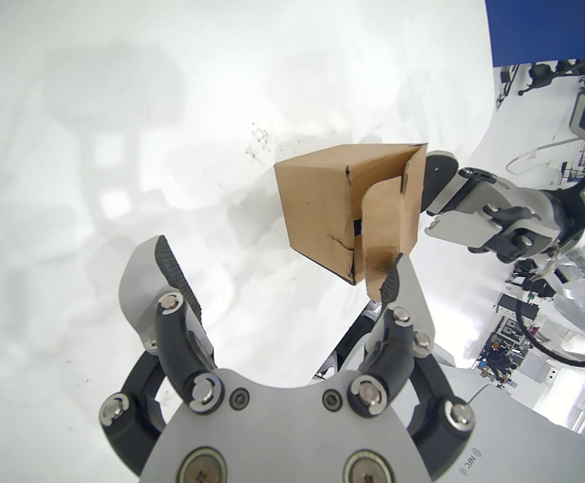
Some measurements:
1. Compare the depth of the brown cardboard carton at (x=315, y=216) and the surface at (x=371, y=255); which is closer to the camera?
The surface at (x=371, y=255).
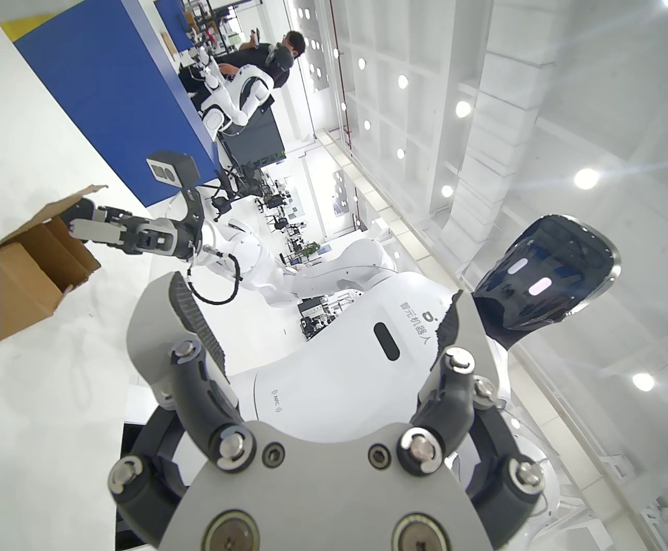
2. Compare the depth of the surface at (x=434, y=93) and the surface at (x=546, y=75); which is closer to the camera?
The surface at (x=546, y=75).
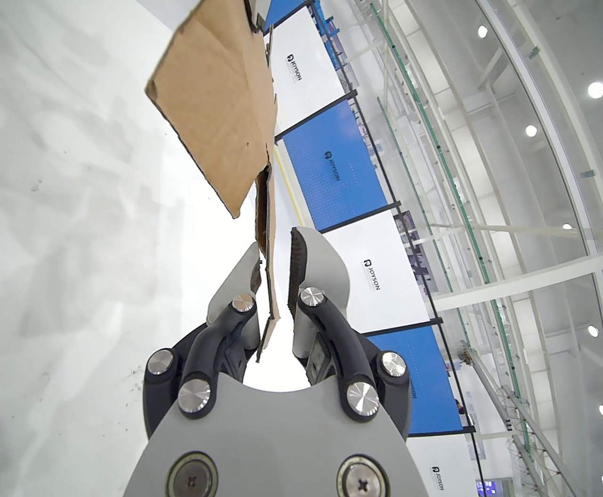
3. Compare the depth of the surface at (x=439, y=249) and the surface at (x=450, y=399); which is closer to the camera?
The surface at (x=450, y=399).
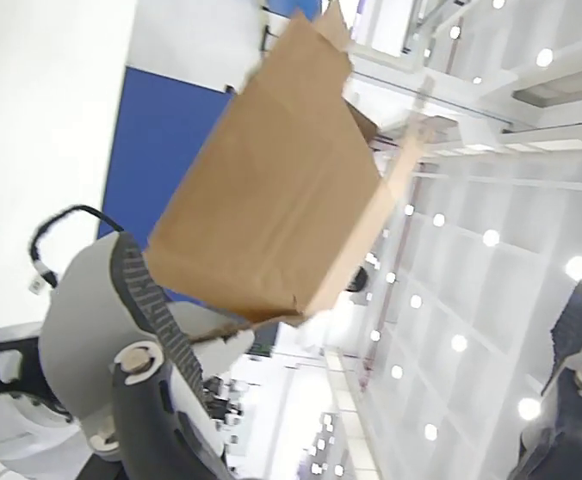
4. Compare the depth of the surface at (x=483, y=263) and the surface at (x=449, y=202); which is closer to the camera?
The surface at (x=483, y=263).
